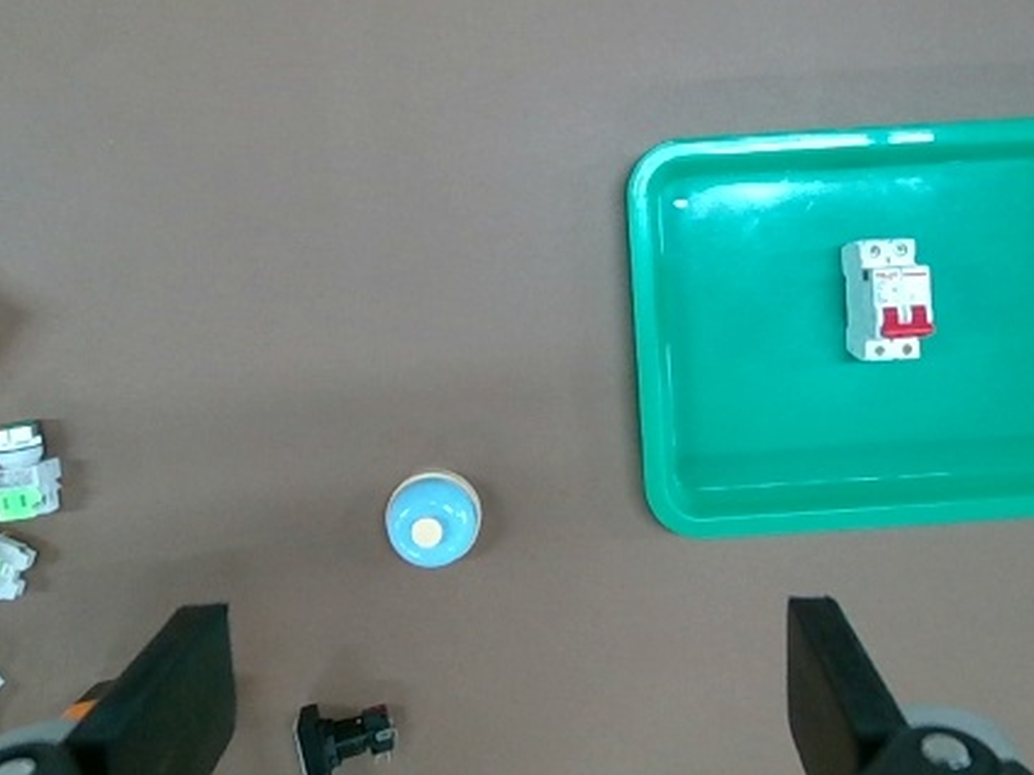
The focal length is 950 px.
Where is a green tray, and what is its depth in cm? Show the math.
Pixel: (774, 435)
Endpoints: (874, 130), (899, 522)
Apparent size = sqrt((899 - 874)^2 + (522 - 130)^2) = 393 px
True size: about 26.1 cm
Depth = focal length * true size / apparent size = 950 * 26.1 / 393 = 63.1 cm
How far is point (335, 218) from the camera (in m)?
0.646
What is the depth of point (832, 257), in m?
0.646
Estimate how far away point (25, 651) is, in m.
0.655
